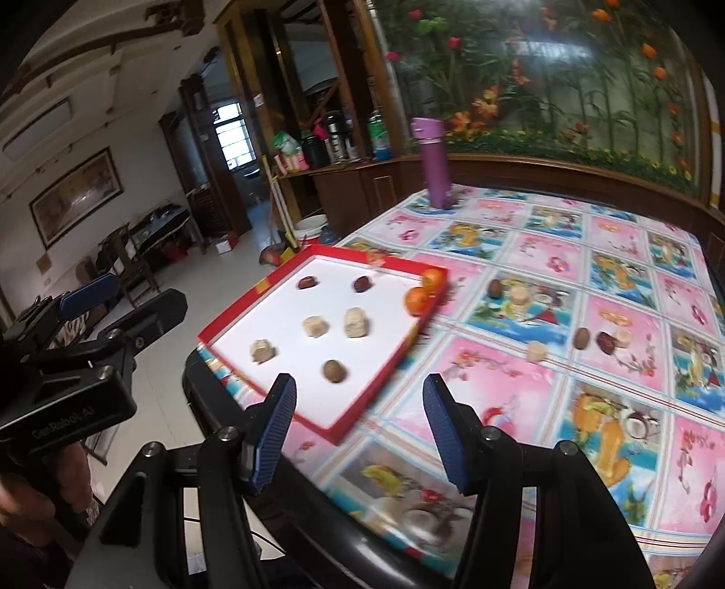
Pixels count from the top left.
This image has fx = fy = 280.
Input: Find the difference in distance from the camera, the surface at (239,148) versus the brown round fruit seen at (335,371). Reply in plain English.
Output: That's about 4182 millimetres.
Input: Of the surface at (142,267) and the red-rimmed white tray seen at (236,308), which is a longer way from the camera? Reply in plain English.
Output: Probably the surface at (142,267).
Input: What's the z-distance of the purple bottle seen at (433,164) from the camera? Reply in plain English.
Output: Its depth is about 548 millimetres.
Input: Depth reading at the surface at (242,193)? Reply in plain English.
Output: 3735 millimetres.
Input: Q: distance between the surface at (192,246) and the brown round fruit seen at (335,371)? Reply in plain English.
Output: Close to 4245 millimetres.
